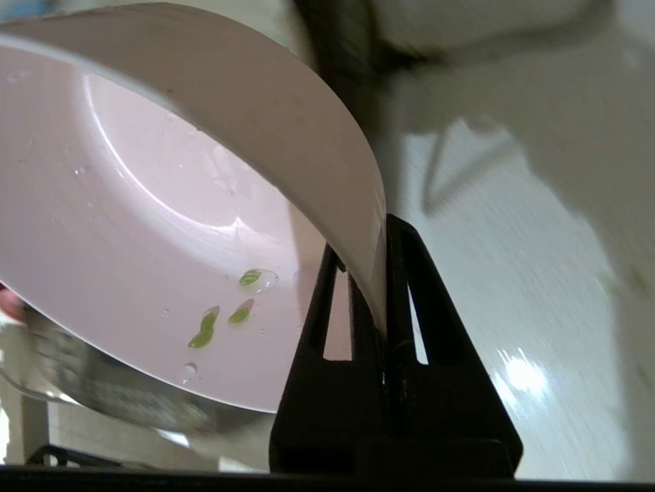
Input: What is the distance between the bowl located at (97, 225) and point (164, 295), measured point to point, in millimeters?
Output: Roughly 36 mm.
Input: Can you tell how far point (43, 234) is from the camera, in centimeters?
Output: 16 cm or so.
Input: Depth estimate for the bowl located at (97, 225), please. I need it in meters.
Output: I'd estimate 0.17 m.
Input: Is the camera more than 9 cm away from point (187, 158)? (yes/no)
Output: yes
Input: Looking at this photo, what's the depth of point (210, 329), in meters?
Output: Maybe 0.18 m.
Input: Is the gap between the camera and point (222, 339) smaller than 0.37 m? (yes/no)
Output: yes
